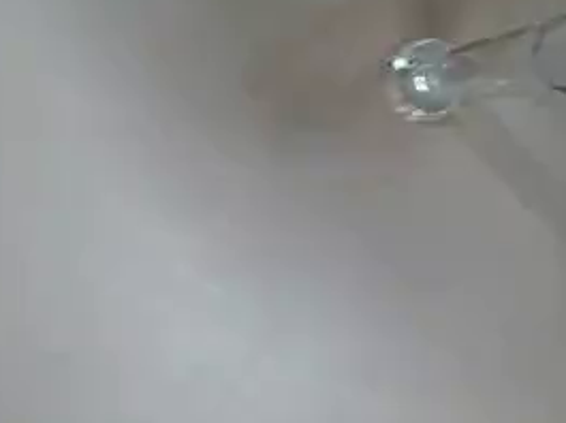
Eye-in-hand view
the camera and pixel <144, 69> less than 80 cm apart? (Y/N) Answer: Y
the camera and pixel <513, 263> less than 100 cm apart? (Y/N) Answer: Y
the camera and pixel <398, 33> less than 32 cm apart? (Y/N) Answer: N
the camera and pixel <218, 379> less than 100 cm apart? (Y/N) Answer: Y
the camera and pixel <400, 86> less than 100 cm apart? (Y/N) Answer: Y
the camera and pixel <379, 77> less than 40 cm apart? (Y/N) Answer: N
